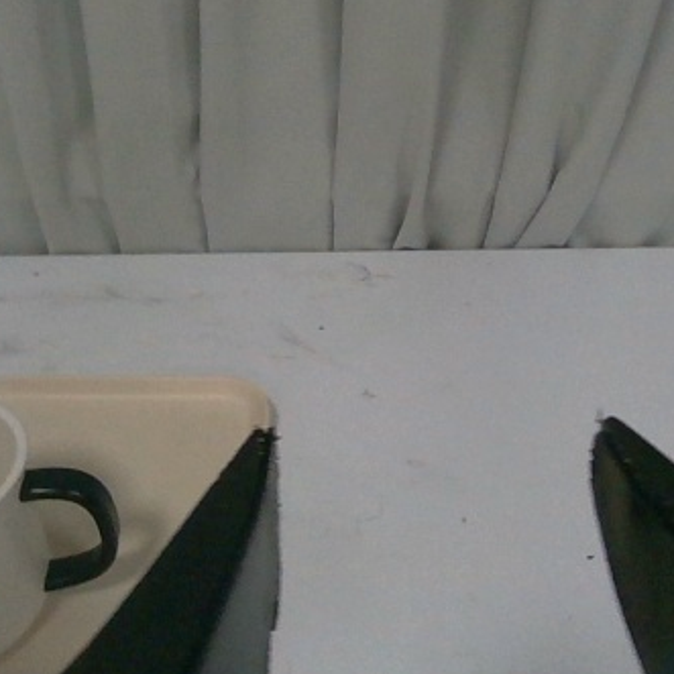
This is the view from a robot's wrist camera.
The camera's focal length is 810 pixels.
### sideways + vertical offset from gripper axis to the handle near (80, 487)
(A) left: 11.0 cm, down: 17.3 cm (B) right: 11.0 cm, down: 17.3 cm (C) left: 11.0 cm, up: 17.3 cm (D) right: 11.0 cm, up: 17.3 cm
A

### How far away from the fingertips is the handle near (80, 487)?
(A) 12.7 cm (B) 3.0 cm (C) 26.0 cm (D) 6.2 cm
C

